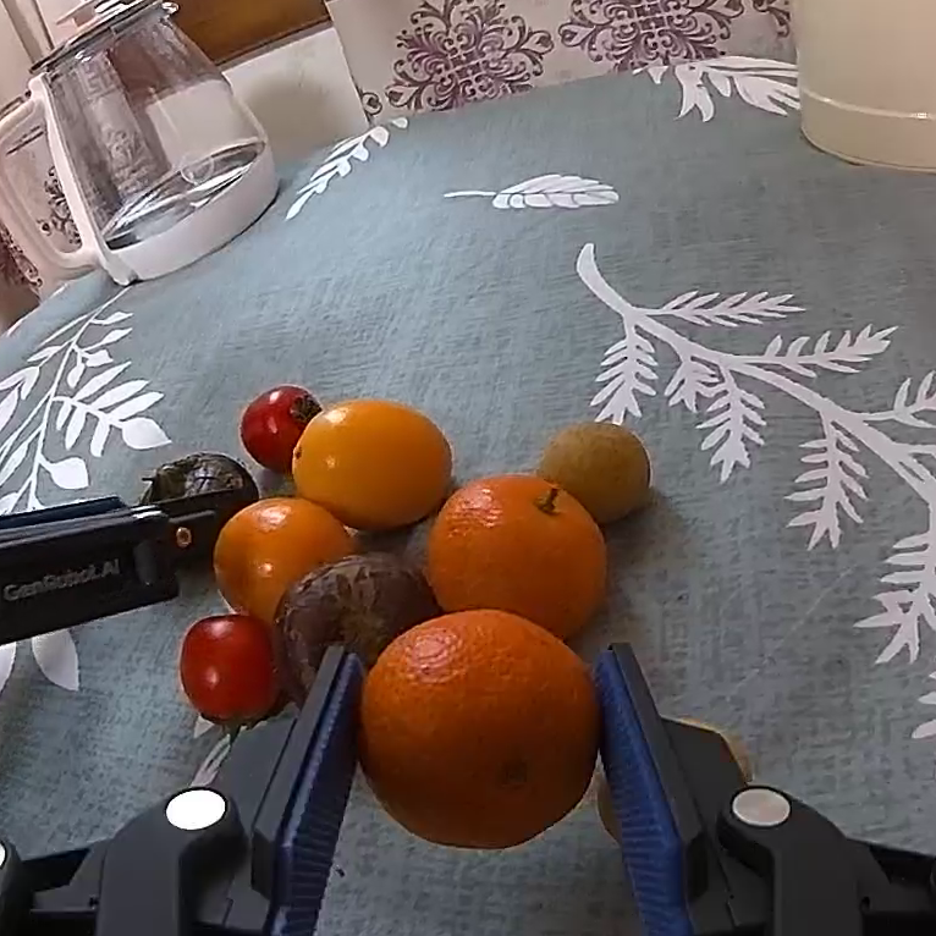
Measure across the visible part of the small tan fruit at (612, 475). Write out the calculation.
True size ~ 2.9 cm
Endpoints: (558, 432), (647, 503)
Size in pixels = sqrt((647 - 558)**2 + (503 - 432)**2) = 114 px
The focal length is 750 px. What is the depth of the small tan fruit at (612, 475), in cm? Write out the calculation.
Depth = focal length * true size / size in pixels = 750 * 2.9 / 114 = 19.1 cm
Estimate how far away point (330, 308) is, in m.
0.335
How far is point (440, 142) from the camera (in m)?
0.480
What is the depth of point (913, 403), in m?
0.186
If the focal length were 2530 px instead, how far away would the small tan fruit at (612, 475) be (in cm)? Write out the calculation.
Depth = focal length * true size / size in pixels = 2530 * 2.9 / 114 = 64.4 cm
